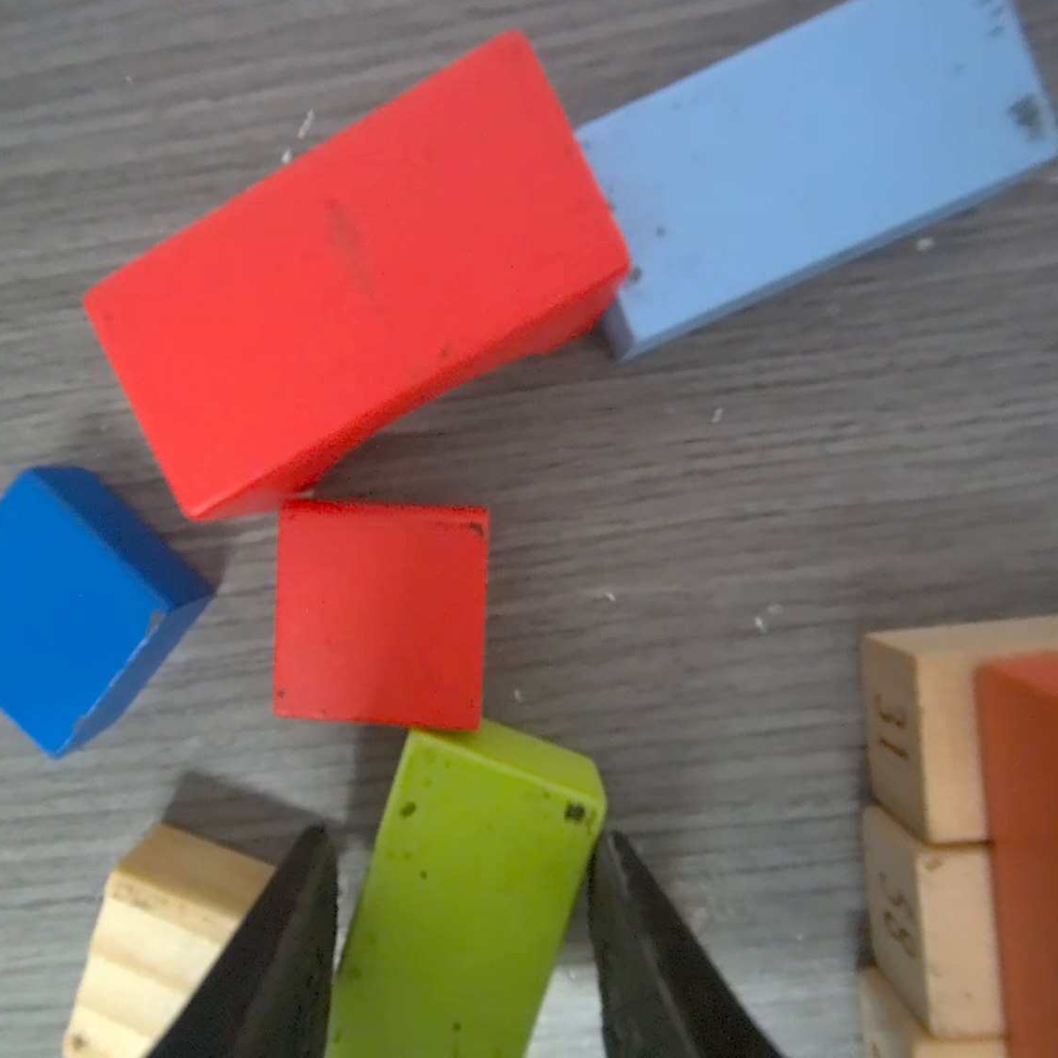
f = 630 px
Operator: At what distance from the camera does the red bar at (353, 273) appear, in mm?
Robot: Its depth is about 74 mm.
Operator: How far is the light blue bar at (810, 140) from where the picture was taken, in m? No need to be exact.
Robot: 0.08 m, roughly.
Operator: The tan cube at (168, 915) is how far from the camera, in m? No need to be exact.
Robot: It's 0.10 m away.
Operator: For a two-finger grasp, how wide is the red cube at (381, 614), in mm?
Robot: 30 mm wide.
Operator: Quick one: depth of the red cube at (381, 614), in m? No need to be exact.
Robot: I'd estimate 0.09 m.
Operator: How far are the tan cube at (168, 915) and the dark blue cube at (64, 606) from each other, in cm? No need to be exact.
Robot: Best guess: 5 cm.
